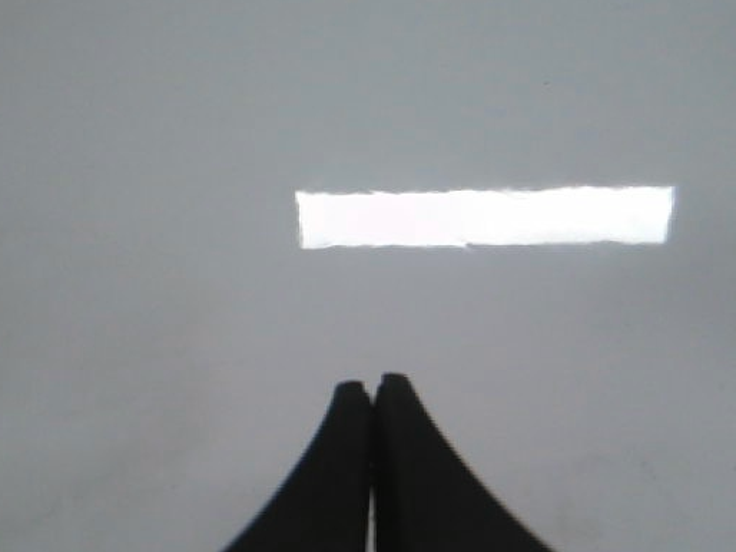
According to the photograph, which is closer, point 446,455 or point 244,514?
point 446,455

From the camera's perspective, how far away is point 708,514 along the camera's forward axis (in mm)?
259

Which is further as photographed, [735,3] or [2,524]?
[735,3]

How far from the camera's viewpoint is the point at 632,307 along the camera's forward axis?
287 millimetres

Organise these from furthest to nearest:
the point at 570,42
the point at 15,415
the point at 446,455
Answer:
the point at 570,42
the point at 15,415
the point at 446,455

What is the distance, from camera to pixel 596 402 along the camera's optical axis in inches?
10.82

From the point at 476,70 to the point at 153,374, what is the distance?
0.660ft

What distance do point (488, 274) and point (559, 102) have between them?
9.3 cm

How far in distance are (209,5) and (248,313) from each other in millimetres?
169

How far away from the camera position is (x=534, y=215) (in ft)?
1.000

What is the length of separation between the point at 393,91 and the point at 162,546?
0.217 meters

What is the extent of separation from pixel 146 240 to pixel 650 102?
23.8 cm

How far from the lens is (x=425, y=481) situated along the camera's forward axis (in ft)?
0.273

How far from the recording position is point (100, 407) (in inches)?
11.28

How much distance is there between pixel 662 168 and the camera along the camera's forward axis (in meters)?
0.308

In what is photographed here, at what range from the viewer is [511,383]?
0.917 ft

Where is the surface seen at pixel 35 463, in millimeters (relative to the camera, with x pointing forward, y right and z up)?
(280, -129, -73)

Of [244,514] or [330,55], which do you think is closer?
[244,514]

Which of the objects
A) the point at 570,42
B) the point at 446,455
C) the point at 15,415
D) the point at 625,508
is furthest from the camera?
the point at 570,42

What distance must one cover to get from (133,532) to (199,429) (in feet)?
0.139

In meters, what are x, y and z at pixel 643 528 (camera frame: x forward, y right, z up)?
(0.259, 0.100, -0.091)

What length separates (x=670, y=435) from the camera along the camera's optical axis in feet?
0.882

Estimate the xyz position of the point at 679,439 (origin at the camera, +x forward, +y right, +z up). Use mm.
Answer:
(268, 117, -61)
